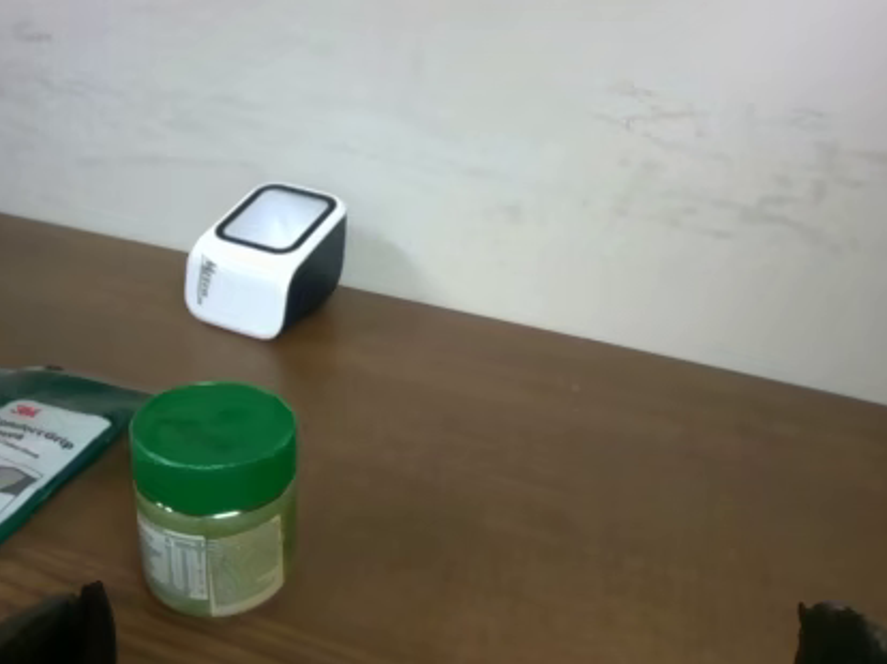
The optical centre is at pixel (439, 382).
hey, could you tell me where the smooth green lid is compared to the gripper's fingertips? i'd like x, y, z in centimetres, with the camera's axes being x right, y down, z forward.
(-9.0, -1.6, 18.5)
